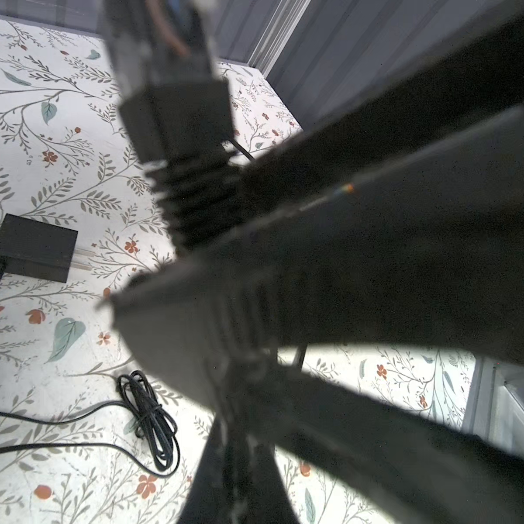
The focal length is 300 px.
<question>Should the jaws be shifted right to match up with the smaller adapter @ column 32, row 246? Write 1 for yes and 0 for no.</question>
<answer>0</answer>
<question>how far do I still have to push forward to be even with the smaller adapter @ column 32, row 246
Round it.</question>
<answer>Approx. 14 cm</answer>
